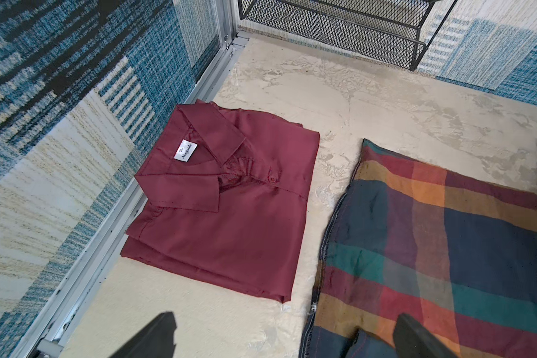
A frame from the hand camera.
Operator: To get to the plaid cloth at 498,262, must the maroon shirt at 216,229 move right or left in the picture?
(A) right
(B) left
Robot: (A) right
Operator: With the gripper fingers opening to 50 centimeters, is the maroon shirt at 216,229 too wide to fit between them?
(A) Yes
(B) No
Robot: (B) No
